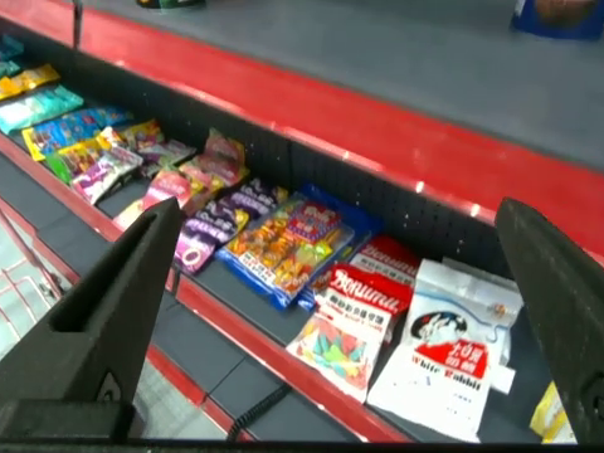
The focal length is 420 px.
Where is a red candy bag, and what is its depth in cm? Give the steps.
Pixel: (337, 341)
Edge pixels: (324, 376), (373, 273)
Apparent span = √((373 − 324)² + (376 − 273)²) = 114 px
Physical span ≈ 16.6 cm
Depth = focal length × physical span / apparent span = 420 × 16.6 / 114 = 61.2 cm
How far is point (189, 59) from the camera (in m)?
0.34
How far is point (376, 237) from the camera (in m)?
0.74
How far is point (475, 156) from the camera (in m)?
0.23
